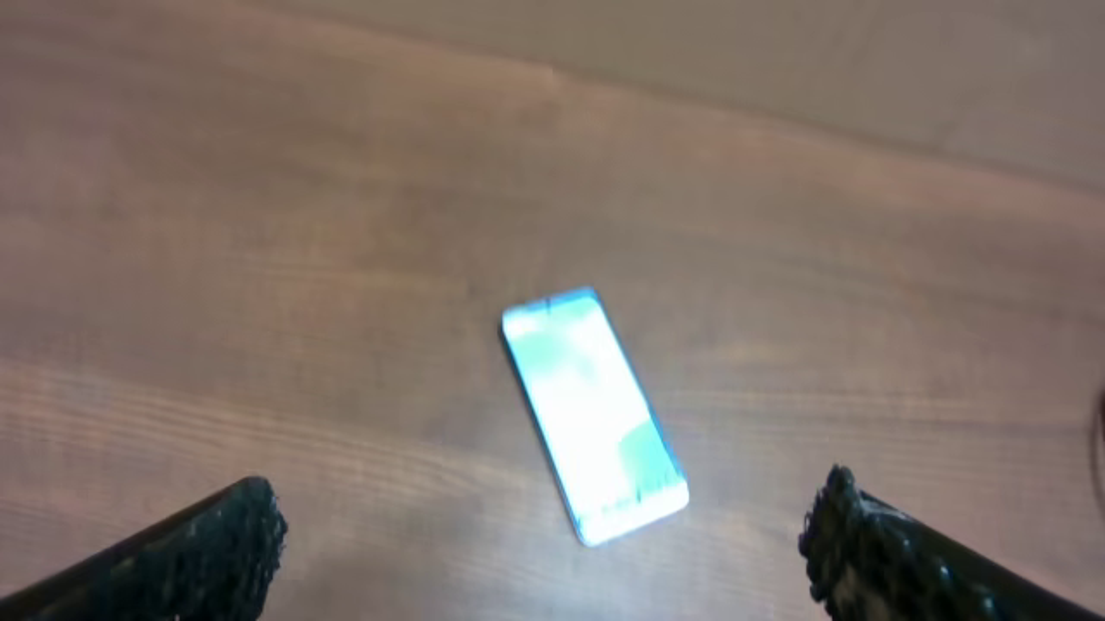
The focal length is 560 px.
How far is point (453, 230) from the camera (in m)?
0.43
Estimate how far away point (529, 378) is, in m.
0.37
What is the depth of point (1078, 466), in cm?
39.9
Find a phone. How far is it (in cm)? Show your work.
Pixel: (618, 473)
Edge pixels: (549, 296), (639, 526)
Size in the image = sqrt((639 - 549)**2 + (526 - 296)**2) = 247 px
Physical size ~ 16.5 cm
Depth = focal length * physical size / size in the image = 560 * 16.5 / 247 = 37.4 cm
